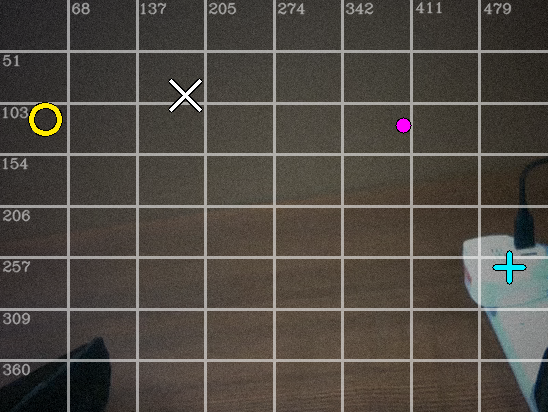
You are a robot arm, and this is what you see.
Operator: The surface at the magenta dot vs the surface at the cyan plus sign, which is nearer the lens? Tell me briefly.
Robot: The surface at the cyan plus sign sits closer.
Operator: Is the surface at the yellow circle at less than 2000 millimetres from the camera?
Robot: yes
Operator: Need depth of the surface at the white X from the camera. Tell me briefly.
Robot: The surface at the white X sits about 592 millimetres away.
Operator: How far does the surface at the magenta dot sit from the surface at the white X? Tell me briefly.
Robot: Close to 290 millimetres.
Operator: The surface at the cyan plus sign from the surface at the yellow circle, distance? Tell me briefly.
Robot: Estimated: 595 millimetres.
